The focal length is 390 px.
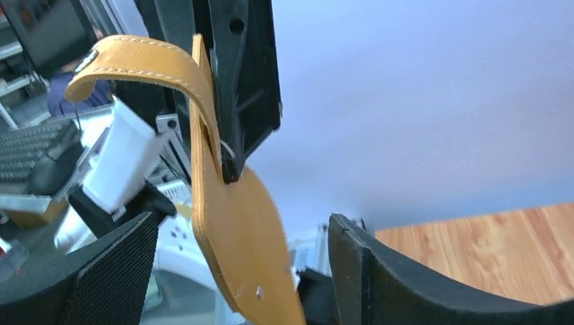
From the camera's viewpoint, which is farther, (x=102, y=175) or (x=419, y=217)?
(x=419, y=217)

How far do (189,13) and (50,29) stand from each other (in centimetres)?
51.8

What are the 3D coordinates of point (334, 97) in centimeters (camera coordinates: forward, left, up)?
(66.4, -7.8, 11.0)

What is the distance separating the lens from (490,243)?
0.625 metres

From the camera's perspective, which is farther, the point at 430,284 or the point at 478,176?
the point at 478,176

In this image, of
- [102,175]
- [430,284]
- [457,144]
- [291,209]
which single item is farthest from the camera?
[291,209]

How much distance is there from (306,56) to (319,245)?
355mm

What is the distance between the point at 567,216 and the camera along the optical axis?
0.622 metres

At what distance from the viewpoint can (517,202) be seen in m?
0.698

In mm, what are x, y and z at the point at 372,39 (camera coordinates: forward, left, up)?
(609, -130, 188)

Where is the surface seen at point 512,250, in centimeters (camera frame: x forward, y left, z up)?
(60.0, -33.8, -13.2)

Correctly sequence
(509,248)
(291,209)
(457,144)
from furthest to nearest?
(291,209)
(457,144)
(509,248)

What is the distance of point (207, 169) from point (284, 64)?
52.7 centimetres

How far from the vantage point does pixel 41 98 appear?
12.937 ft

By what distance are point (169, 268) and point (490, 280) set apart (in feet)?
1.475

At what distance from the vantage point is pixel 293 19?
1.995ft

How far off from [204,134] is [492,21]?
564 millimetres

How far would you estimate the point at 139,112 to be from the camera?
35.1 cm

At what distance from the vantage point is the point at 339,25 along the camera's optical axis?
1.986 feet

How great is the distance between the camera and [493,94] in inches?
24.47

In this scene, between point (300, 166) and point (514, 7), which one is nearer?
point (514, 7)

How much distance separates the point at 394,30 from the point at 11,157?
0.679 meters

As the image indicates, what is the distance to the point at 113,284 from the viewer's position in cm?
9.9
